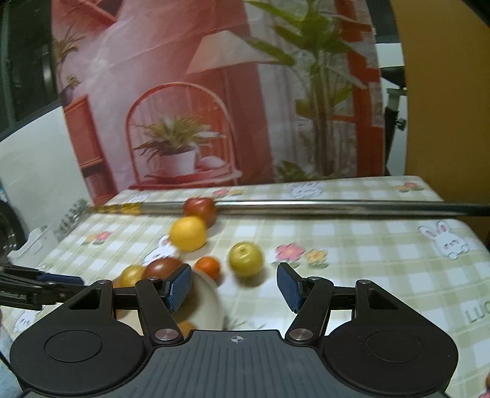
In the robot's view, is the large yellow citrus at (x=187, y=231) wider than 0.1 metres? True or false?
false
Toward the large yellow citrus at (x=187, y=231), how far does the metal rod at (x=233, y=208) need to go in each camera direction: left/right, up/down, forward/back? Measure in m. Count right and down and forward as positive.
(-0.070, 0.038, -0.087)
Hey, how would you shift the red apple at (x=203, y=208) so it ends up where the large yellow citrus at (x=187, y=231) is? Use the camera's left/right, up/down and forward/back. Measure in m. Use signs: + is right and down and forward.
(-0.018, 0.037, -0.045)
